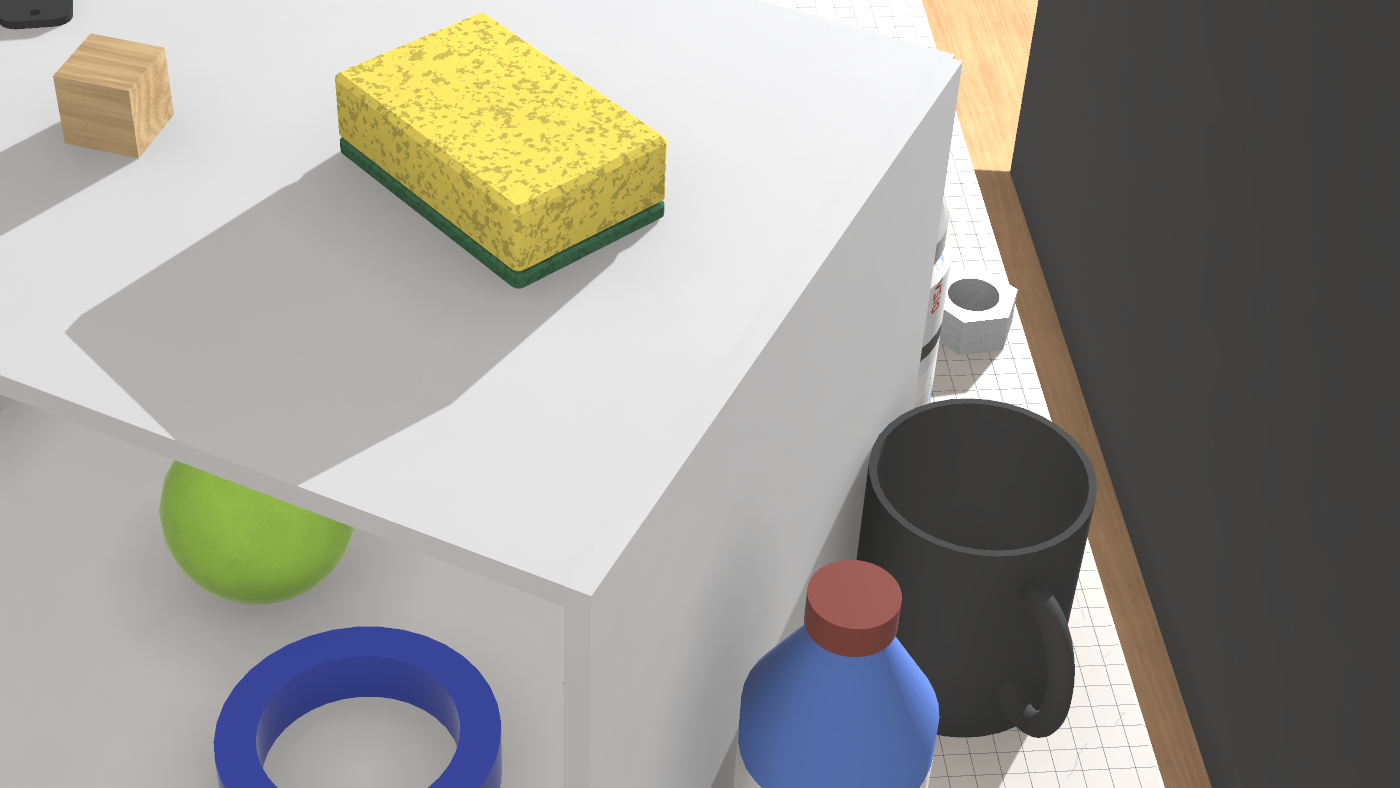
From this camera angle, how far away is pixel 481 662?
910 mm

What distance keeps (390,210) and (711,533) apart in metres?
0.150

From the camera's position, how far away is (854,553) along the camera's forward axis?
2.986ft

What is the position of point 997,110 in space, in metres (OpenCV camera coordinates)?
(0.316, -0.301, 2.400)

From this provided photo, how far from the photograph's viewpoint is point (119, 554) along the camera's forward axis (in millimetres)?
946

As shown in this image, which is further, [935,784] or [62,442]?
[62,442]

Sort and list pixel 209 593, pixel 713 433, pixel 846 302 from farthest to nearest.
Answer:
1. pixel 209 593
2. pixel 846 302
3. pixel 713 433

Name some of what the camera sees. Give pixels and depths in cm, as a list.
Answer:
- nut (977, 311): 107.1 cm
- bottle (839, 694): 71.8 cm

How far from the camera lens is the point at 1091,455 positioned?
2003mm

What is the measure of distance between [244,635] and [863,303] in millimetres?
301

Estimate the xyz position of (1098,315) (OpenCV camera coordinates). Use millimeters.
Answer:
(353, -70, 2004)

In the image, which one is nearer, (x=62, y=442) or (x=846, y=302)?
(x=846, y=302)

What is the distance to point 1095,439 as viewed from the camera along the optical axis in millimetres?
2019

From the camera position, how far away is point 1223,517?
1683mm

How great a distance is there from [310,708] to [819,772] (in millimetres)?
250

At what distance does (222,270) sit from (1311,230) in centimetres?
95.8

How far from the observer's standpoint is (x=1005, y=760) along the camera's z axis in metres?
0.895

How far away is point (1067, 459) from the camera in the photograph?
88.6 cm
